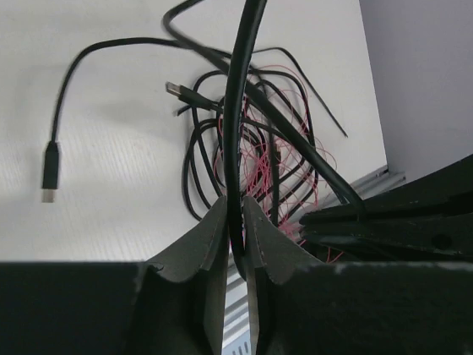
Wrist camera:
The gripper's remaining advance to be level with the black plug at (50, 174) is 11.7 centimeters.
Taken left-right from the claw, the black plug at (50, 174) is located 18.5 centimeters left.
